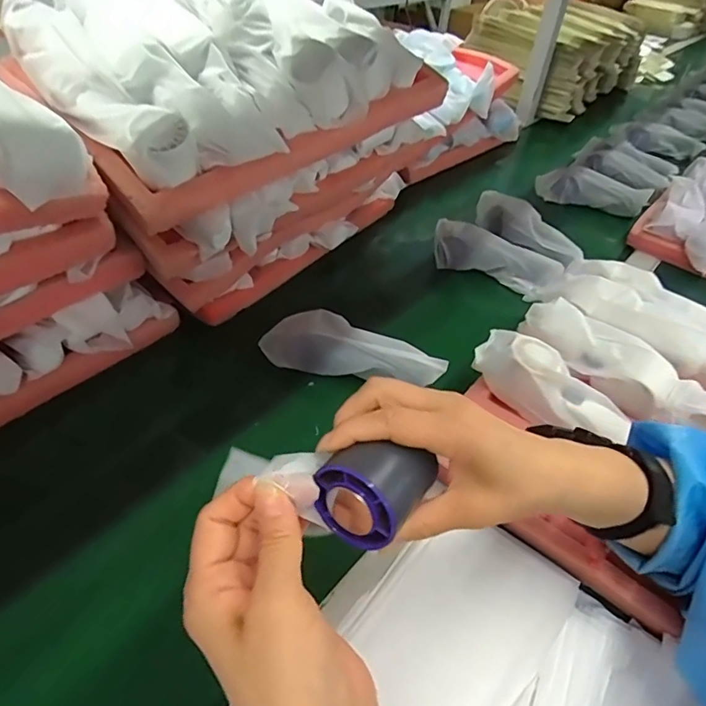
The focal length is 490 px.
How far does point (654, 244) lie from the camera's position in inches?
31.04

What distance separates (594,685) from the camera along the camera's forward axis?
0.343m

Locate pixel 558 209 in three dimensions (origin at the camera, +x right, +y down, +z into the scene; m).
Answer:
(0.392, -0.274, 0.938)

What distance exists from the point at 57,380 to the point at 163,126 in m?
0.282

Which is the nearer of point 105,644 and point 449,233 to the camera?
point 105,644

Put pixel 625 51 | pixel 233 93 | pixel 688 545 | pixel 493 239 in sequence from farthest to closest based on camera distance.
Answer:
pixel 625 51
pixel 493 239
pixel 233 93
pixel 688 545

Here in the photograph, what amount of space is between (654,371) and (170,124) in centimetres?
53.2

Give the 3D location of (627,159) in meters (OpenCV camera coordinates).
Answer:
(0.550, -0.388, 0.987)

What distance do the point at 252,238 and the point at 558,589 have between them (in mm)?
443

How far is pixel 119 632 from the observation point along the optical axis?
1.492 ft

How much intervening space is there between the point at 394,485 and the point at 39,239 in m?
0.376

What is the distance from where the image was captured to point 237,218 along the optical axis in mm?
529

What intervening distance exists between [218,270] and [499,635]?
0.467 m

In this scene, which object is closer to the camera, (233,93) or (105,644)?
(105,644)

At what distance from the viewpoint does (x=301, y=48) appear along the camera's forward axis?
52.9 centimetres

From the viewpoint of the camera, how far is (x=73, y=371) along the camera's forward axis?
52.8 cm

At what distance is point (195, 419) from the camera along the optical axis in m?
0.741

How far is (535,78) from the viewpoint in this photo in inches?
46.63

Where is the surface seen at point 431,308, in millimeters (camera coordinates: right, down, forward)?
(127, -71, 793)

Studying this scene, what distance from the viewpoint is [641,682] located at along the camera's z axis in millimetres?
343

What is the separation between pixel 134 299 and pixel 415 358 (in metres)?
0.318

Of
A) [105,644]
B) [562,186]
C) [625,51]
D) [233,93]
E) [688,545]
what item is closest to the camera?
[688,545]

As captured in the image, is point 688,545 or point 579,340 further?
point 579,340
